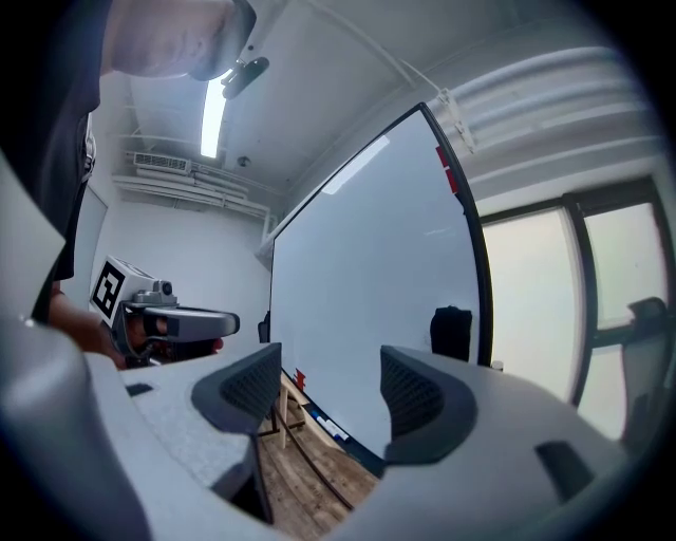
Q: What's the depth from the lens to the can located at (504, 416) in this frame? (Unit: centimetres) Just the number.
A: not in the image
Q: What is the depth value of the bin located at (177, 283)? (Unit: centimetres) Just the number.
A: bin not found
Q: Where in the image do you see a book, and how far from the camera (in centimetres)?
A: not in this picture
